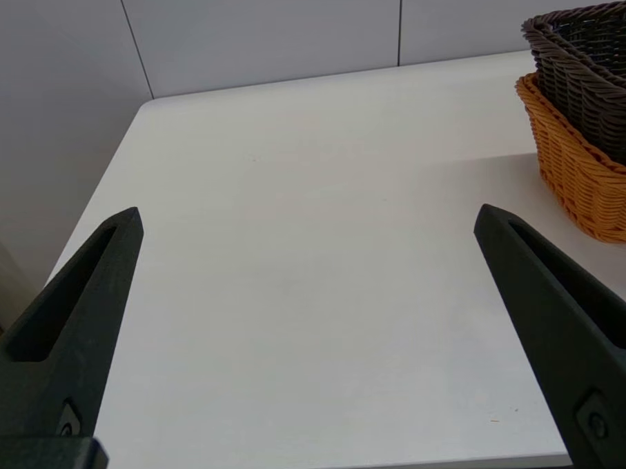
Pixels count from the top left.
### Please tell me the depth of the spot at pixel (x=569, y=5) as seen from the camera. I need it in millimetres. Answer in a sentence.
Measured from the camera, the spot at pixel (x=569, y=5) is 696 mm away.

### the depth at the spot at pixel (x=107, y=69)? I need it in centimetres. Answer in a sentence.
In this image, the depth of the spot at pixel (x=107, y=69) is roughly 68.6 cm.

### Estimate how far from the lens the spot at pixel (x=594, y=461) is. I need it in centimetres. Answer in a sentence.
Seen from the camera, the spot at pixel (x=594, y=461) lies at a depth of 8.0 cm.

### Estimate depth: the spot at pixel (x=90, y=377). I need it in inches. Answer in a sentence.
The camera is separated from the spot at pixel (x=90, y=377) by 3.1 in.

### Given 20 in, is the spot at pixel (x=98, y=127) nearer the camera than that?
No

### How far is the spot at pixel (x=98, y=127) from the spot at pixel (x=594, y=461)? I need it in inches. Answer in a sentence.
The estimated distance from the spot at pixel (x=594, y=461) to the spot at pixel (x=98, y=127) is 32.4 in.

